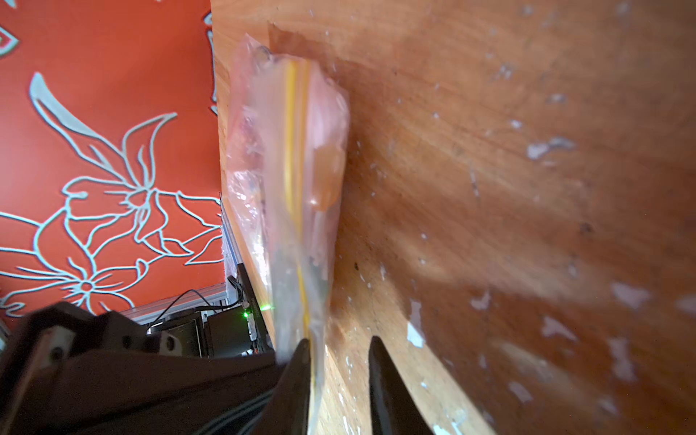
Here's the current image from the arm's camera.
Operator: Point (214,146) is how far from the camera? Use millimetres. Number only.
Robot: 527
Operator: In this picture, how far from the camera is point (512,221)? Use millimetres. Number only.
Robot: 66
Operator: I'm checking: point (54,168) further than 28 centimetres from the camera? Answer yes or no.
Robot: Yes.
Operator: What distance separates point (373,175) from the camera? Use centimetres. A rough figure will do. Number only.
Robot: 11
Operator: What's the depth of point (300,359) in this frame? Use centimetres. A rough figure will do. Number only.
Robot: 8
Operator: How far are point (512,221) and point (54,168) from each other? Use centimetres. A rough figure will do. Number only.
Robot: 64
